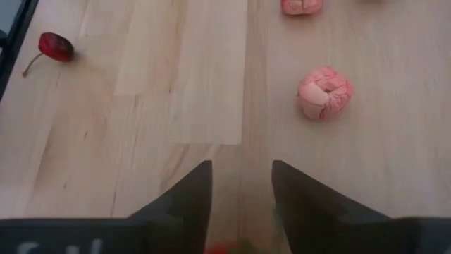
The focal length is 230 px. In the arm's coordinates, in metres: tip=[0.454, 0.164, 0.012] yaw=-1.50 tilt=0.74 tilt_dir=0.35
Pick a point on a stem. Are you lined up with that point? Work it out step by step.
Stem: at (25, 71)
Going straight down, the gripper lands at: (251, 173)
Error right in the picture ≈ -0.182 m
Error up in the picture ≈ 0.088 m
Picture right, in the arm's axes = (cos(yaw), sin(yaw)) = (cos(-1.50), sin(-1.50)) = (0.071, -0.997)
Picture up, in the arm's axes = (-sin(yaw), cos(yaw)) = (0.997, 0.071)
Move = error right * picture right + error up * picture up = -0.182 * (0.071, -0.997) + 0.088 * (0.997, 0.071) = (0.075, 0.188) m
New position = tip + move = (0.454, 0.164) + (0.075, 0.188) = (0.529, 0.352) m
Distance to move = sqrt(0.075^2 + 0.188^2) = 0.202 m
Lined up (within 0.02 m)? 0.202 >= 0.02, so no
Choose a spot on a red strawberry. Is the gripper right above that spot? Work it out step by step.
Red strawberry: at (55, 46)
Going straight down, the gripper lands at: (251, 173)
Error right in the picture ≈ -0.136 m
Error up in the picture ≈ 0.092 m
Picture right, in the arm's axes = (cos(yaw), sin(yaw)) = (cos(-1.50), sin(-1.50)) = (0.071, -0.997)
Picture up, in the arm's axes = (-sin(yaw), cos(yaw)) = (0.997, 0.071)
Move = error right * picture right + error up * picture up = -0.136 * (0.071, -0.997) + 0.092 * (0.997, 0.071) = (0.082, 0.142) m
New position = tip + move = (0.454, 0.164) + (0.082, 0.142) = (0.536, 0.306) m
Distance to move = sqrt(0.082^2 + 0.142^2) = 0.164 m
Lined up (within 0.02 m)? 0.164 >= 0.02, so no
